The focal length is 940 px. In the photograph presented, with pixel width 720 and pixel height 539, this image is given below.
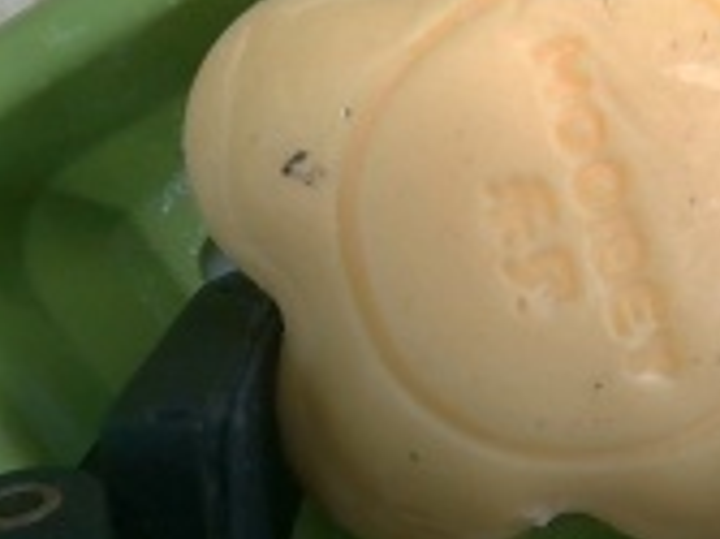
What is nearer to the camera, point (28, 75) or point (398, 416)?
point (398, 416)

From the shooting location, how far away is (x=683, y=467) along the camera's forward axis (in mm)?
58

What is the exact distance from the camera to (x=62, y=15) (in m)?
0.088

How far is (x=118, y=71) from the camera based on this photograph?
9.6 centimetres

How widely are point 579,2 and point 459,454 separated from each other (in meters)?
0.029

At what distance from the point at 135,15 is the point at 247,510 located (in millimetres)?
46

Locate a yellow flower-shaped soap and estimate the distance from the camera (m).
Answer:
(575, 174), 0.054 m

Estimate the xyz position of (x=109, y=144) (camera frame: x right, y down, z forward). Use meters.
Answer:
(-0.028, -0.014, 0.112)

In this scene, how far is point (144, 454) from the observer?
0.219 feet

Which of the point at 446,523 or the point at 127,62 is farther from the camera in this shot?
the point at 127,62

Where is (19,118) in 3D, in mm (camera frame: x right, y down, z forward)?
(-31, -14, 92)

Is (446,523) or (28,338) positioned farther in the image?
(28,338)

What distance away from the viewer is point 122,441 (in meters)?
0.067

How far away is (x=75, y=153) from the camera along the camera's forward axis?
0.108 meters

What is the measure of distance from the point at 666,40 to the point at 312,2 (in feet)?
0.074

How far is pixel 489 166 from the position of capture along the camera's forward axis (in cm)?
5.5

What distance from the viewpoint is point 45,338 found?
0.105 m
